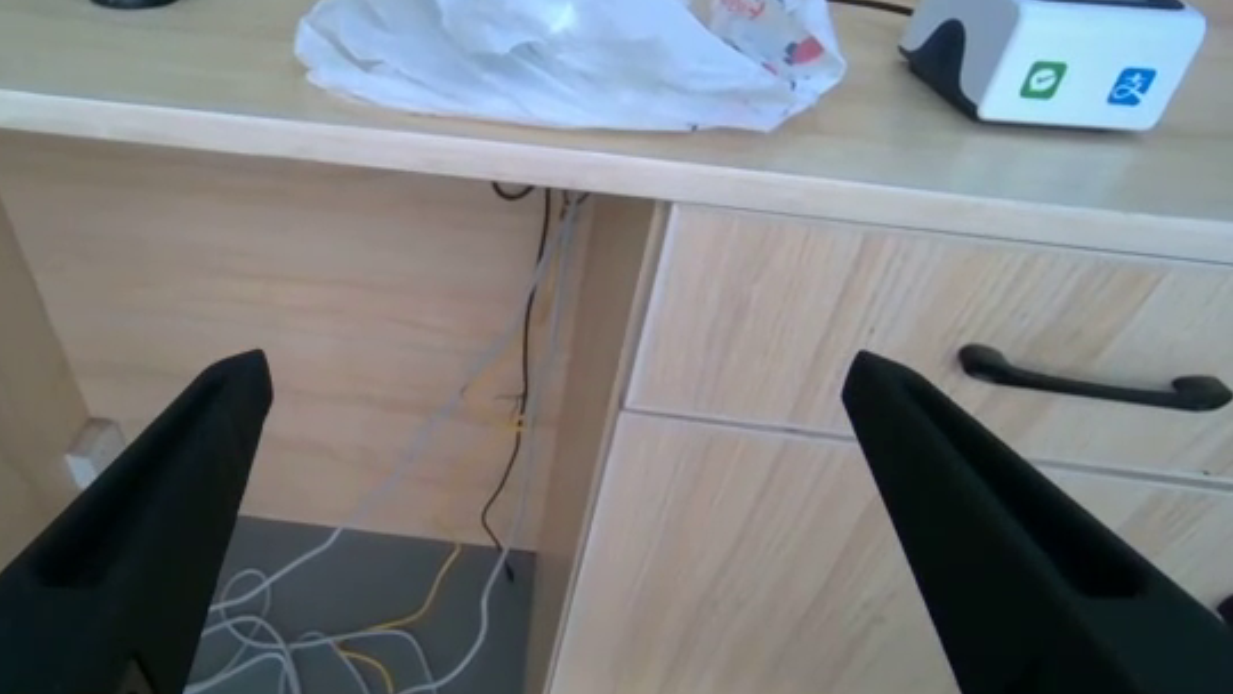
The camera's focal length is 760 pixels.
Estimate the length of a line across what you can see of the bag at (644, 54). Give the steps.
True span ≈ 26.1 cm
Edges: (297, 54), (839, 54)
Apparent span = 839 - 297 = 542 px
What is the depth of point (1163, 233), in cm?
31.4
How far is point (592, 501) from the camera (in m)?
0.470
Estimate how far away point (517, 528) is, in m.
1.232
